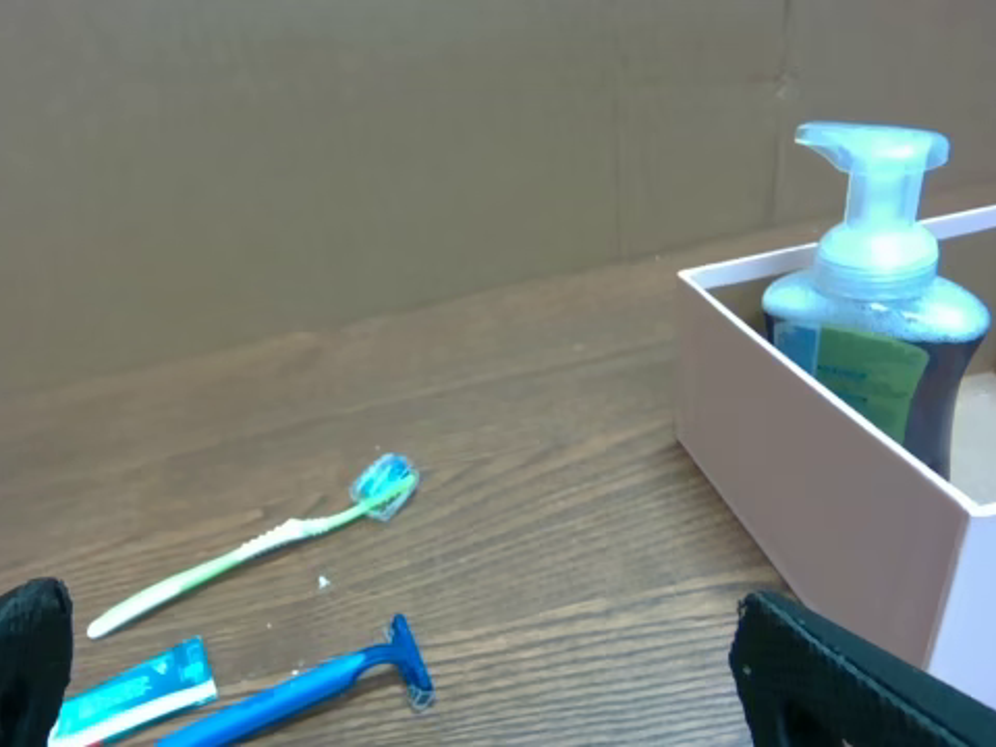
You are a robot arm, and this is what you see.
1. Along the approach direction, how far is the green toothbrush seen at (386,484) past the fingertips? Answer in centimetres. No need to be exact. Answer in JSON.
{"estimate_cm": 25}
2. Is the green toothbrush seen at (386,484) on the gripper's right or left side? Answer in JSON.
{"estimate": "left"}
